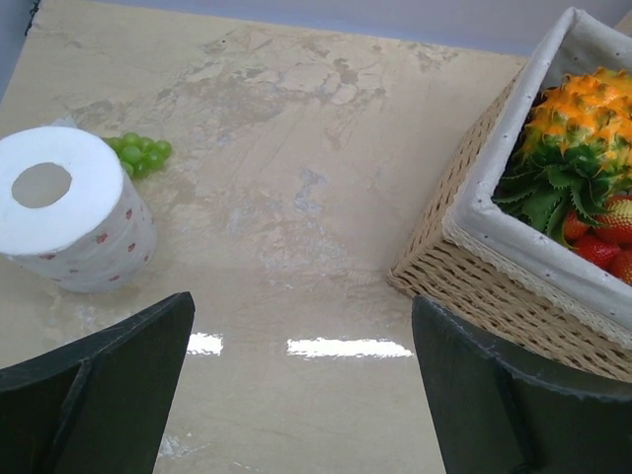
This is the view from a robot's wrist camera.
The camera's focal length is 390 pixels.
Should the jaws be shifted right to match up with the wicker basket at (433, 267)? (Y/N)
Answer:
Y.
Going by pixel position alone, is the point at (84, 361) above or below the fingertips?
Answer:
Below.
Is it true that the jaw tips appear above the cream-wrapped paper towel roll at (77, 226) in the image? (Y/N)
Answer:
N.
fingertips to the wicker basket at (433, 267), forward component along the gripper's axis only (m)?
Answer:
0.129 m.
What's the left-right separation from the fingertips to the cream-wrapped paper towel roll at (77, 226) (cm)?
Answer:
Left: 16.6 cm.
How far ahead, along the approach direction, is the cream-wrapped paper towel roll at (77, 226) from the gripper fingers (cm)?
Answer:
11.0 cm.
